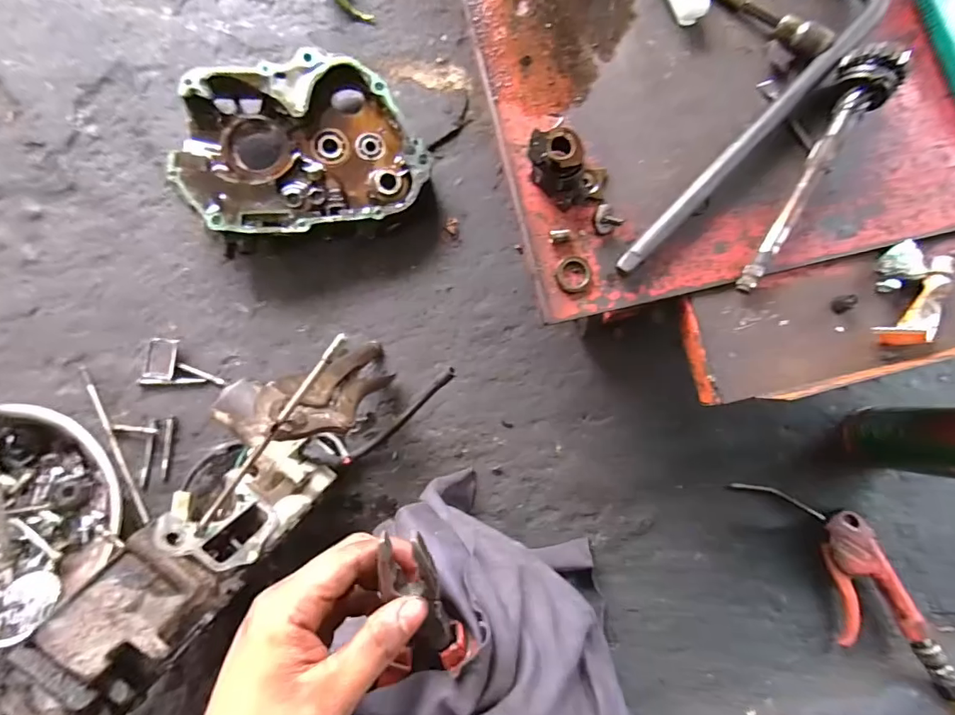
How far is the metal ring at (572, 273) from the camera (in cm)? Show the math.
Endpoints: (572, 256), (572, 294)
Real span ≈ 2.9 cm
Span in pixels = 294 − 256 = 38 px
Focal length ≈ 470 px
Depth = focal length × real span ÷ span in pixels = 470 × 2.9 ÷ 38 = 35.9 cm
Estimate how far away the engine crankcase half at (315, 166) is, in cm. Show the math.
Endpoints: (167, 158), (431, 158)
Real span ≈ 27.7 cm
Span in pixels = 431 − 167 = 264 px
Depth = focal length × real span ÷ span in pixels = 470 × 27.7 ÷ 264 = 49.3 cm
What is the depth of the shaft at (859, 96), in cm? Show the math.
Endpoints: (905, 48), (735, 284)
Real span ≈ 21.4 cm
Span in pixels = √((905 − 735)² + (284 − 48)²) = 291 px
Depth = focal length × real span ÷ span in pixels = 470 × 21.4 ÷ 291 = 34.6 cm
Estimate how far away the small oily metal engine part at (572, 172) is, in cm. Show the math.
Endpoints: (534, 130), (590, 201)
Real span ≈ 6.6 cm
Span in pixels = √((590 − 534)² + (201 − 130)²) = 90 px
Depth = focal length × real span ÷ span in pixels = 470 × 6.6 ÷ 90 = 34.5 cm
